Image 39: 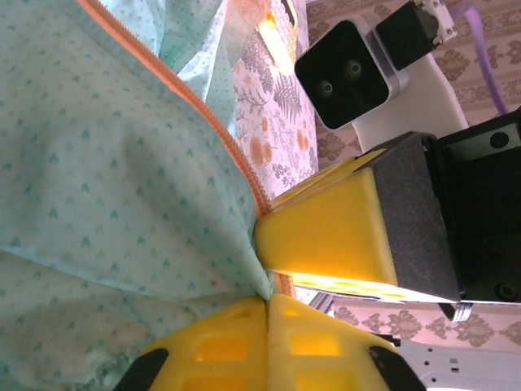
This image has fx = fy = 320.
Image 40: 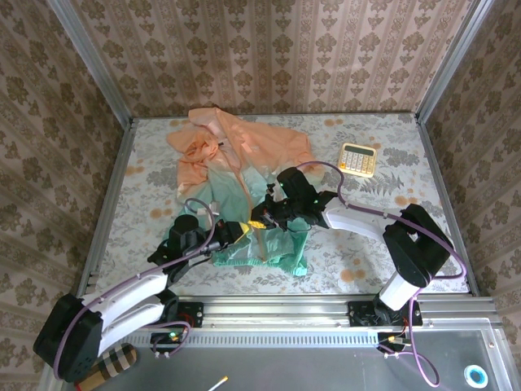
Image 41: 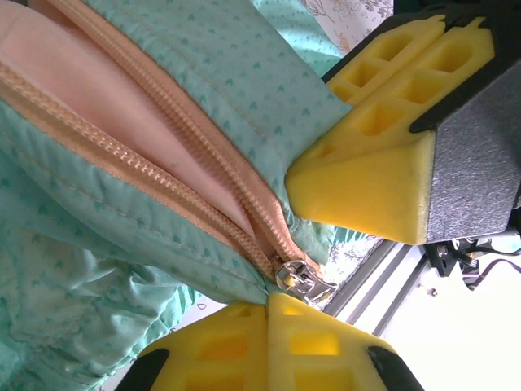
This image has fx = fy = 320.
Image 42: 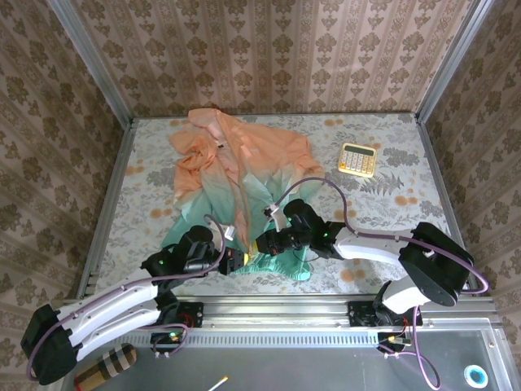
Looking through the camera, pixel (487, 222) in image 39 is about 115 millimeters away.
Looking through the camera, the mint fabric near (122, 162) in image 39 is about 90 millimeters away.
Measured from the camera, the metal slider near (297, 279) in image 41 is 87 millimeters away.
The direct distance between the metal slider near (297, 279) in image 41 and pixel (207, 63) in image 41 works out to 63 millimeters.
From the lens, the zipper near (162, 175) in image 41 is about 76 millimeters away.
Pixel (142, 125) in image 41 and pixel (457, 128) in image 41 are 72 millimeters apart.
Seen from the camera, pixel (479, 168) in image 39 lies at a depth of 119 millimeters.
